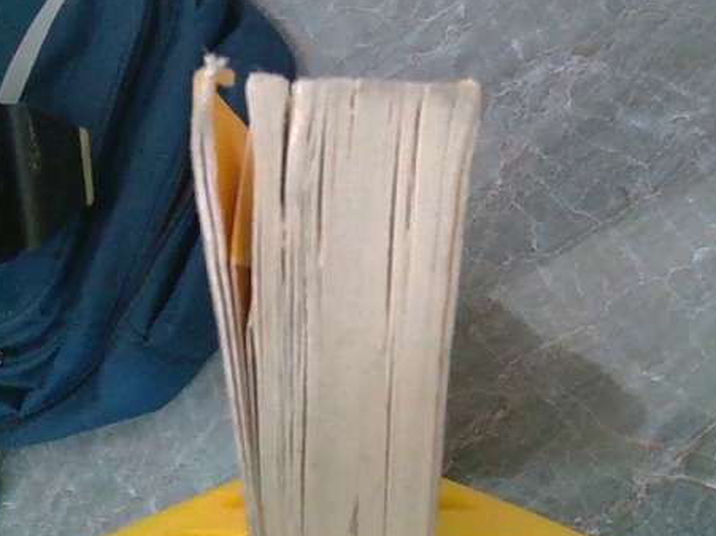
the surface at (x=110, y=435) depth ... 0.350 meters
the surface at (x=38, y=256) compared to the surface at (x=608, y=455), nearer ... The surface at (x=608, y=455)
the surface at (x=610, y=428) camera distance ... 0.240 meters
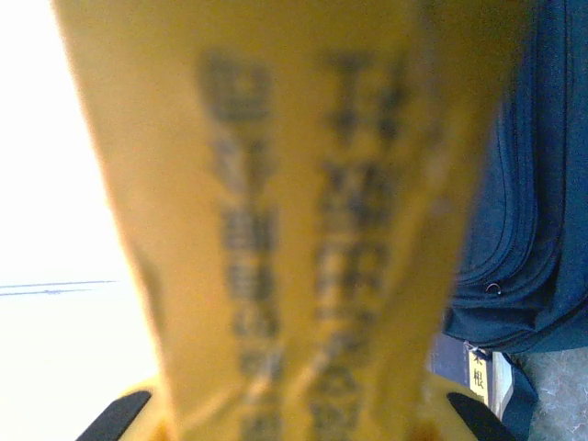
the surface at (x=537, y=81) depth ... 0.192 meters
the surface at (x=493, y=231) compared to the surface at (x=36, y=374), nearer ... The surface at (x=493, y=231)
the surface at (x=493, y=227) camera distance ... 0.219 meters
